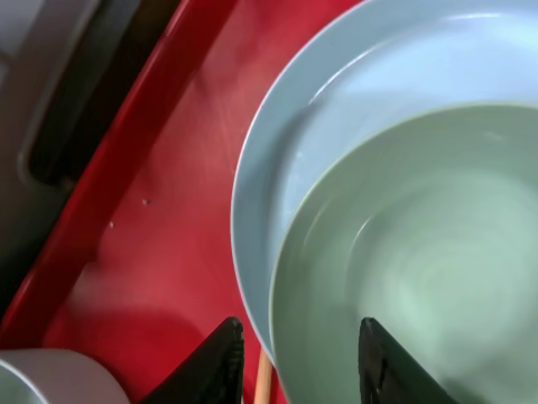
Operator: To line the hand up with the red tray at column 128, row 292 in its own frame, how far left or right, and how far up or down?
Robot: Left by 8.6 centimeters; down by 4.4 centimeters.
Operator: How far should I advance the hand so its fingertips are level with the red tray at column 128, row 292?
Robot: 7.2 centimeters.
